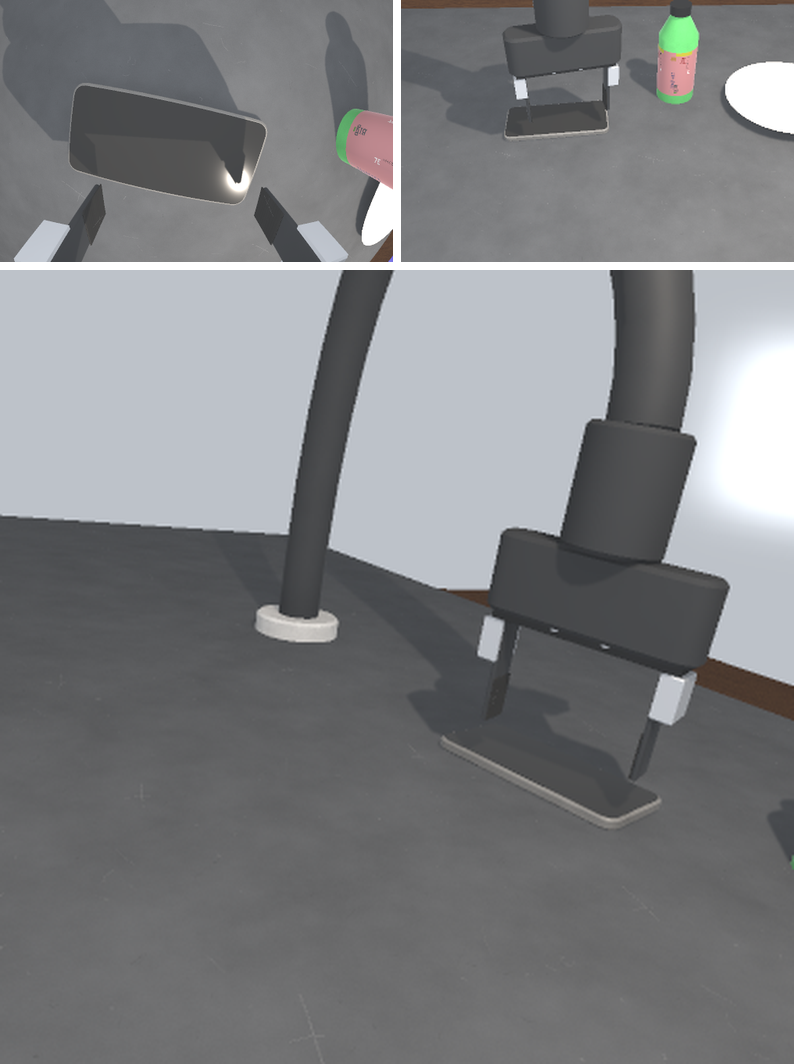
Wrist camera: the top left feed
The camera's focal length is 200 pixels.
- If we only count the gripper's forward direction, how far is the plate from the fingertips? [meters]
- ~0.018 metres
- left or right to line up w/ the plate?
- Right
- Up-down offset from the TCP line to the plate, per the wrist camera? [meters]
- Down: 0.080 metres
